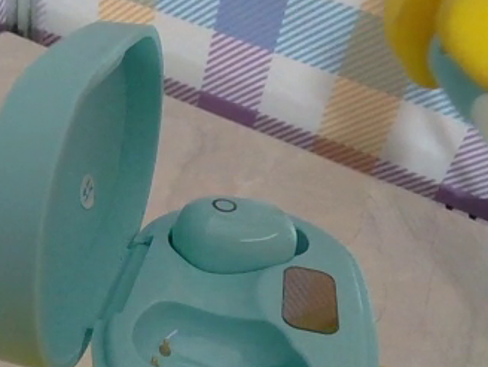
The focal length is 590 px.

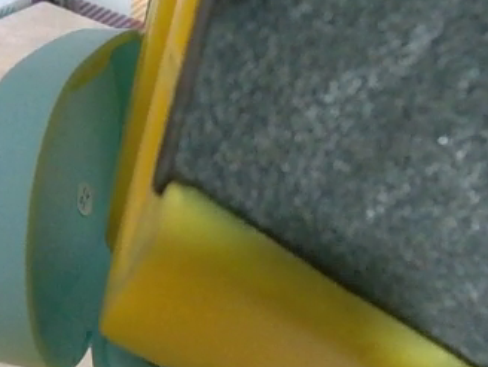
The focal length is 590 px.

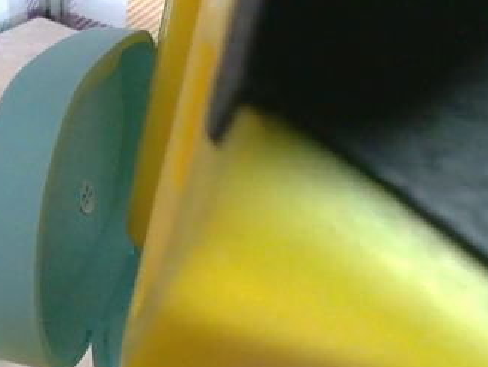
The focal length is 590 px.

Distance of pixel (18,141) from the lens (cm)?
Its depth is about 6.1cm.

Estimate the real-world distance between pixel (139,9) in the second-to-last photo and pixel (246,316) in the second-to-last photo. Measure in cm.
It's about 86.4cm.

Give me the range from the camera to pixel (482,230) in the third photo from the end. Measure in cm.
About 67.4cm.

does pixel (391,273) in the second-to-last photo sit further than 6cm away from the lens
no

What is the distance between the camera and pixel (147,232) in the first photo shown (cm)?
Somewhere near 10.1cm.

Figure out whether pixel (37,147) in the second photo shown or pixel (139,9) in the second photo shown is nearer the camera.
The closer one is pixel (37,147) in the second photo shown.

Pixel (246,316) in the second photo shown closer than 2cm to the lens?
no

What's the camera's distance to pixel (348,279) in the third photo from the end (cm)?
9.5cm or so.

